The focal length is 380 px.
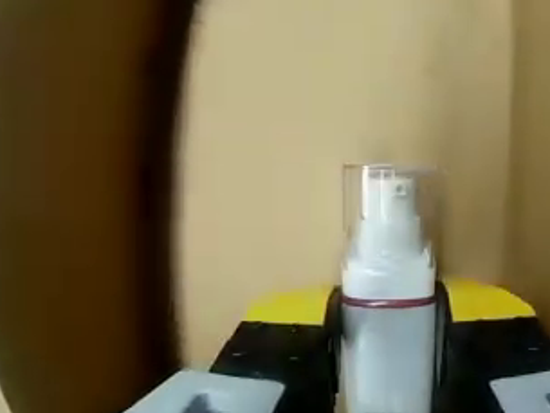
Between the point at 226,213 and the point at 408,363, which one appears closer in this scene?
the point at 408,363

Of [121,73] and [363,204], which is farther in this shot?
[121,73]

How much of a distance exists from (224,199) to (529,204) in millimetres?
109

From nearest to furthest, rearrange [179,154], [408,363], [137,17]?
[408,363], [137,17], [179,154]

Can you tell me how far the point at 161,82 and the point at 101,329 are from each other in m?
0.102

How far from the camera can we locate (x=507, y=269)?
0.121 m

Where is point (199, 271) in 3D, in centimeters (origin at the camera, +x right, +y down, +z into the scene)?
(-3.2, 2.7, 15.7)

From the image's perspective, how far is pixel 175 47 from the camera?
0.147 metres

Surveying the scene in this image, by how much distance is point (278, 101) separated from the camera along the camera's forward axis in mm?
138

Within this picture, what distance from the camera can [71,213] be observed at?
120 mm

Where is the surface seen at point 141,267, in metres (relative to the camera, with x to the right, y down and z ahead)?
(-0.058, 0.028, 0.157)

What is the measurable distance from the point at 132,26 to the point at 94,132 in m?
0.042

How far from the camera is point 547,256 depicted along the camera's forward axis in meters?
0.089

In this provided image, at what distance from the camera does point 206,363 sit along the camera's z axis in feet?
0.535

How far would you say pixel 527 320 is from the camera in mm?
76

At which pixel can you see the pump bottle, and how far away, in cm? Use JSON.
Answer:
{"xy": [388, 325], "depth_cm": 10.8}

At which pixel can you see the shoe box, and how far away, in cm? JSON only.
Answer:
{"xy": [74, 64], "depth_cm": 10.9}

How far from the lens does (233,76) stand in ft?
0.465

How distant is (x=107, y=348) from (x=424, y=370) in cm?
11.8
